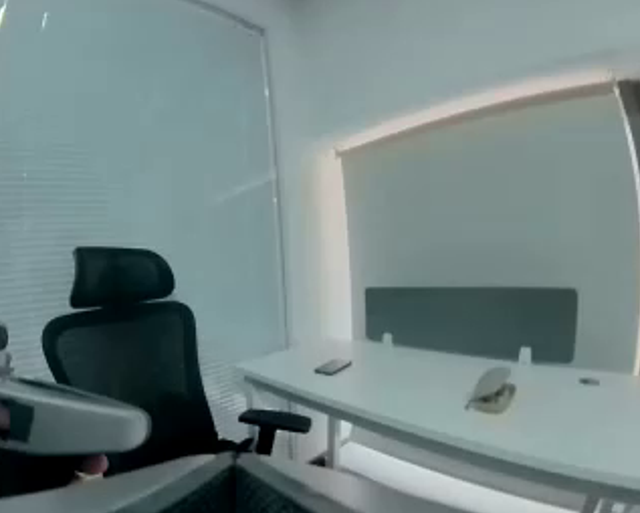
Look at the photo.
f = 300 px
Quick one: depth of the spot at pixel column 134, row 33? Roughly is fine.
~95 cm.

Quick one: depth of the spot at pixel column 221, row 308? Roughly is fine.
~112 cm.

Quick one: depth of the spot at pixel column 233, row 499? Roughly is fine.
~8 cm.

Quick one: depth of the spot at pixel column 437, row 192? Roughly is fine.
~136 cm.

